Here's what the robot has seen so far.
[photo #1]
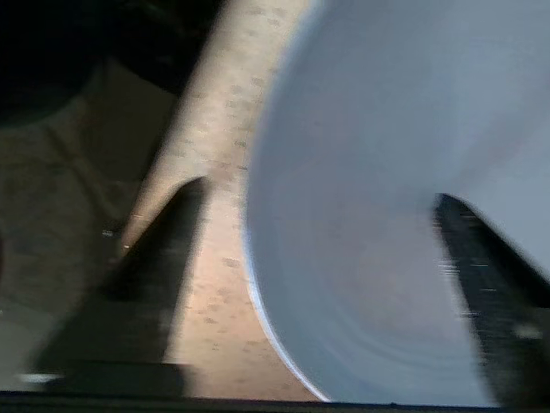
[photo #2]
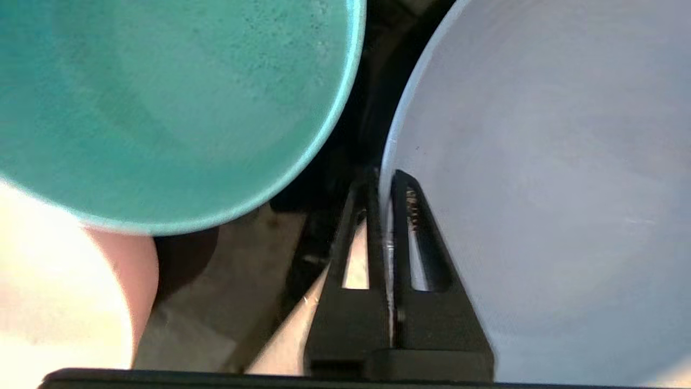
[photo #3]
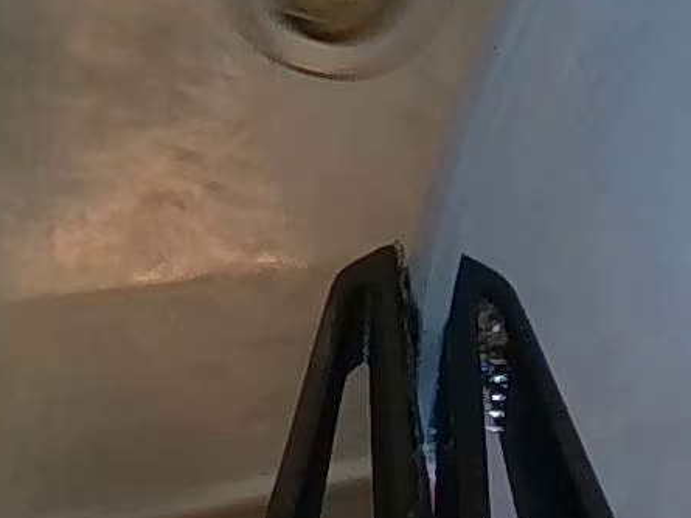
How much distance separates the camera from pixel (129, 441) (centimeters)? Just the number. 47.9
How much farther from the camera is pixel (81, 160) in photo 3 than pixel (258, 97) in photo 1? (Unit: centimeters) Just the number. 31.6
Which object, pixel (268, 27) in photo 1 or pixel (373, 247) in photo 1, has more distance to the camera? pixel (373, 247) in photo 1
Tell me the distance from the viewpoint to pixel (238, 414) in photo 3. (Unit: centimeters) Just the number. 50.5
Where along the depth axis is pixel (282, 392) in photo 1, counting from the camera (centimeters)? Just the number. 16.1
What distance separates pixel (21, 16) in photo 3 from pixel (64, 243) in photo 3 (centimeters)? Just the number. 9.8
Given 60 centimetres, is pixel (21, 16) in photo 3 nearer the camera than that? yes
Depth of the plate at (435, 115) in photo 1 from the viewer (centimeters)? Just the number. 13.1
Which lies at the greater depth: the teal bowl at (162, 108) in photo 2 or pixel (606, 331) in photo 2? pixel (606, 331) in photo 2
